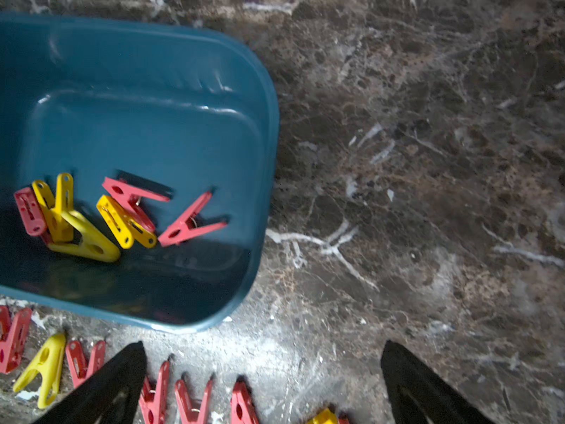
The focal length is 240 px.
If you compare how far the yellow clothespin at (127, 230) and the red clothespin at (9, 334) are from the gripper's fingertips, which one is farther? the red clothespin
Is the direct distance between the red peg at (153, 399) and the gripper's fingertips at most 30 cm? yes
